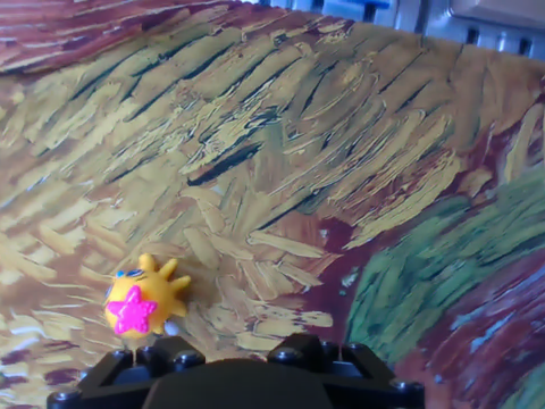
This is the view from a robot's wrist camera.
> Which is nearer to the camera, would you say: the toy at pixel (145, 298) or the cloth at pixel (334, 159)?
Pretty sure it's the toy.
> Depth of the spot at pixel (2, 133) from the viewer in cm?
Approximately 38.4 cm.
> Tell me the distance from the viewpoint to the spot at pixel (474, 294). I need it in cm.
39.6 cm.
